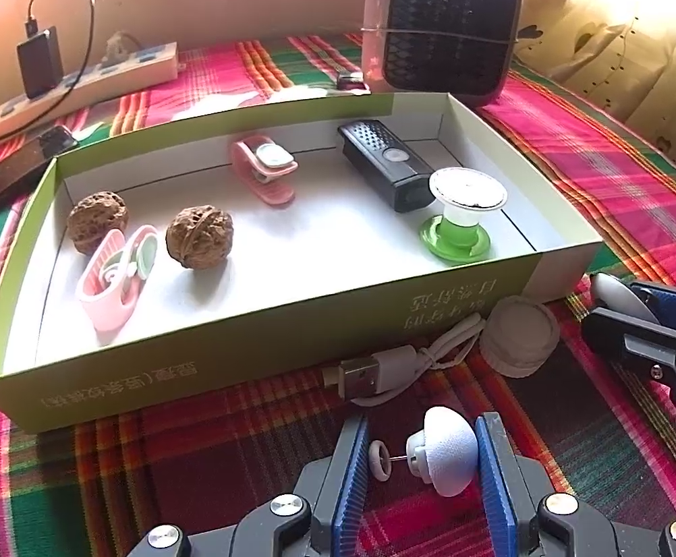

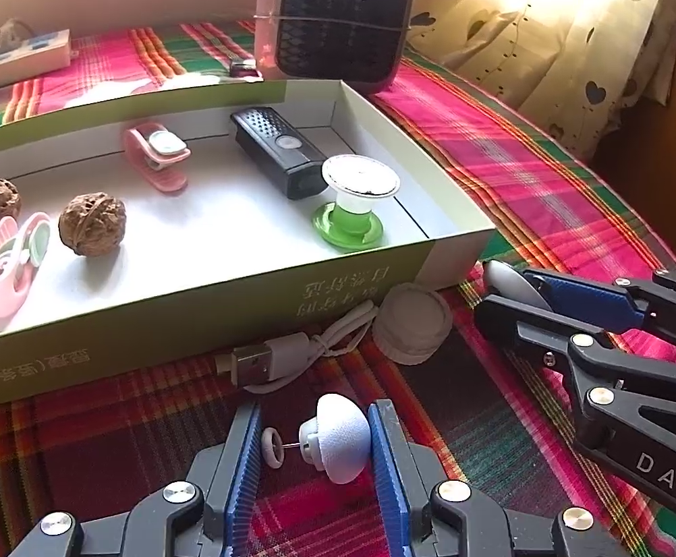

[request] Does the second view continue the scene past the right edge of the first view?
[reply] yes
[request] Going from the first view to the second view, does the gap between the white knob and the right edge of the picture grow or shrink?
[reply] grow
